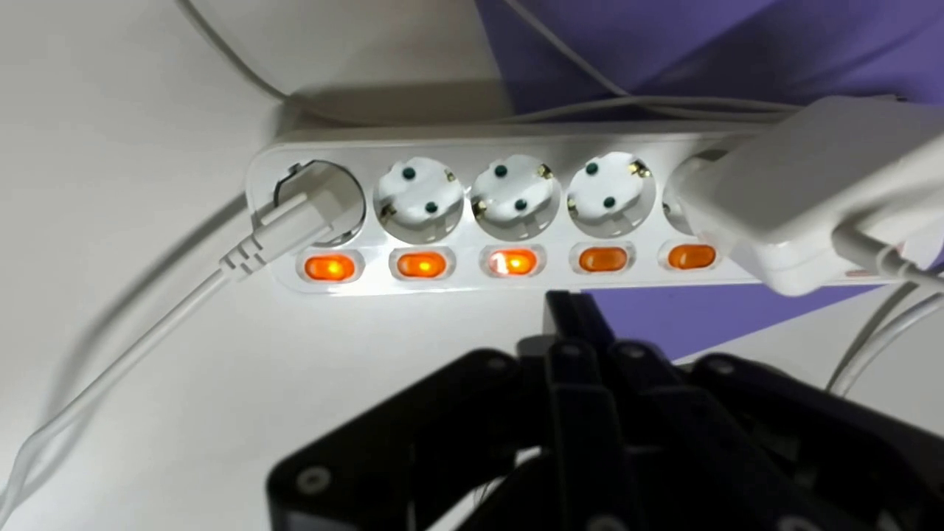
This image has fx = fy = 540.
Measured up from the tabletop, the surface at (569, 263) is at 0.038 m.
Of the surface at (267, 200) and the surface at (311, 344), the surface at (267, 200) is higher.
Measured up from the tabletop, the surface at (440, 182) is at 0.025 m.
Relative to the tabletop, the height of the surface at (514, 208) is 0.025 m.
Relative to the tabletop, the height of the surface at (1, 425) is 0.000 m.
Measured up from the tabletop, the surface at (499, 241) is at 0.039 m.
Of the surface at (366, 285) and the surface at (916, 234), the surface at (916, 234) is higher.
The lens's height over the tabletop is 0.267 m.
